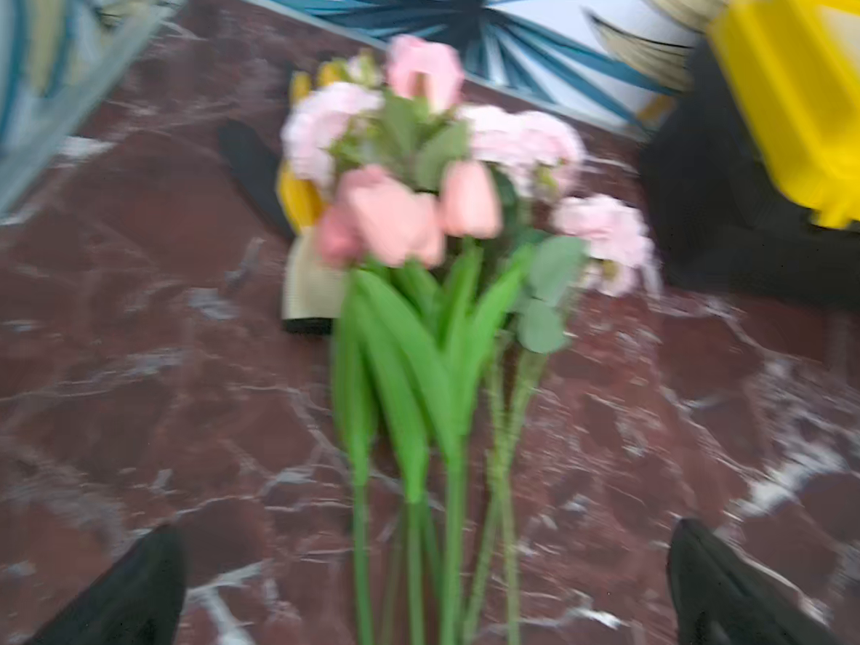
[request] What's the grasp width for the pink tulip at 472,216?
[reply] 0.034 m
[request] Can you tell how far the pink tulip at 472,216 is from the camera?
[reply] 0.287 m
